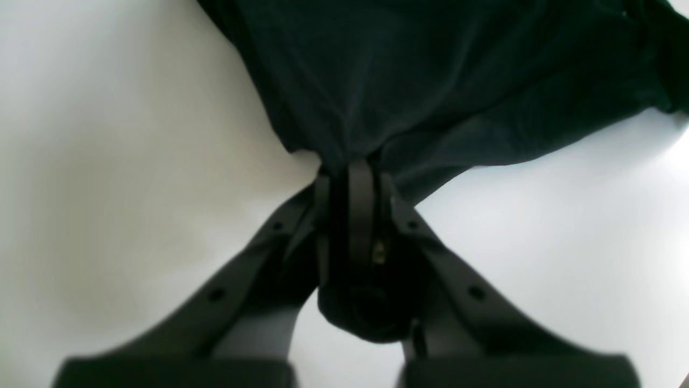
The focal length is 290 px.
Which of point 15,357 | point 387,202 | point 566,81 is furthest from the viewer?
point 566,81

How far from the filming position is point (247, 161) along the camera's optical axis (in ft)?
0.559

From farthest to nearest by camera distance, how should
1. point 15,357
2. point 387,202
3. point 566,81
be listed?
1. point 566,81
2. point 15,357
3. point 387,202

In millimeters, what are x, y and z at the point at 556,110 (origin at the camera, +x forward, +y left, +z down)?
(189, -135, -57)

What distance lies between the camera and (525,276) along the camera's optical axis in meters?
0.206

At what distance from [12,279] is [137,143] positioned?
0.085 meters

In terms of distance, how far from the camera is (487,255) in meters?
0.201

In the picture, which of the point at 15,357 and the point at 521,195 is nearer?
the point at 15,357

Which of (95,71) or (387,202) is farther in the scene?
(95,71)

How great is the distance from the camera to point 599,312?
219 millimetres

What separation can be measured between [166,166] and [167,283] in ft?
0.205

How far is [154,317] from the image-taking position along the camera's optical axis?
151 mm

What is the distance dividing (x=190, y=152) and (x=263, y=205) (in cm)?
4.9

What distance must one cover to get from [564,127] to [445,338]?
192mm

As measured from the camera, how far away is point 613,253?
0.755 feet

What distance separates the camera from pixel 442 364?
4.1 centimetres

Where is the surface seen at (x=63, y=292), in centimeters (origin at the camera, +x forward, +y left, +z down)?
(14.1, 14.1, 4.7)

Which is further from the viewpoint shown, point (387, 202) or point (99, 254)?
point (99, 254)

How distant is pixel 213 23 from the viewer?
17.1 centimetres

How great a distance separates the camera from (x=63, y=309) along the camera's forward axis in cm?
14.1

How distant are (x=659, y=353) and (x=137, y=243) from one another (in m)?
0.383

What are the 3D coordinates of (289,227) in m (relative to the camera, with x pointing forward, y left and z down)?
(0.087, 0.018, 0.009)
